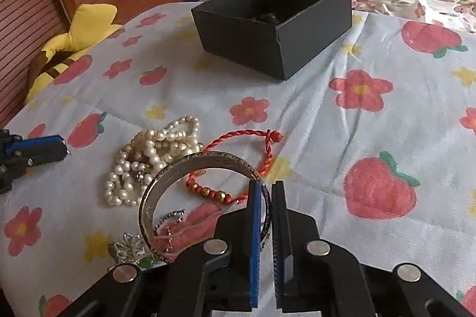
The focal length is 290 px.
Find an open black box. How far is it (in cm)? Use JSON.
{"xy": [274, 27], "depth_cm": 22.5}
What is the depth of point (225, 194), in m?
0.18
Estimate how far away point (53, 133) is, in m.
0.27
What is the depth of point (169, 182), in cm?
13.5
